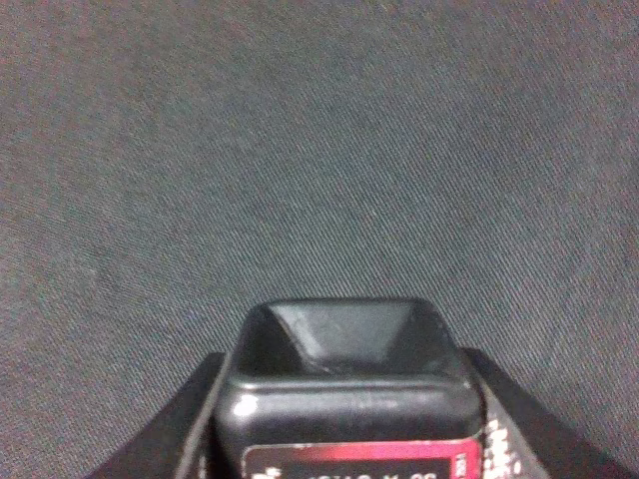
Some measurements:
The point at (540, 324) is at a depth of 28.6 centimeters.
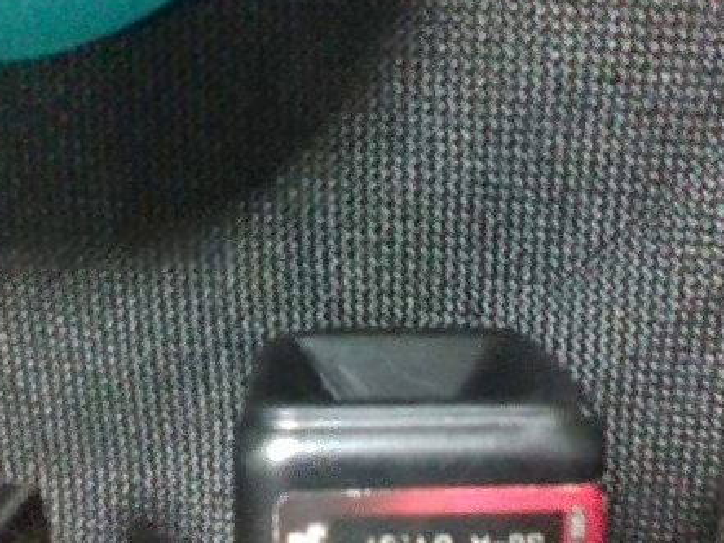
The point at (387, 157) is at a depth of 13.7 centimeters.
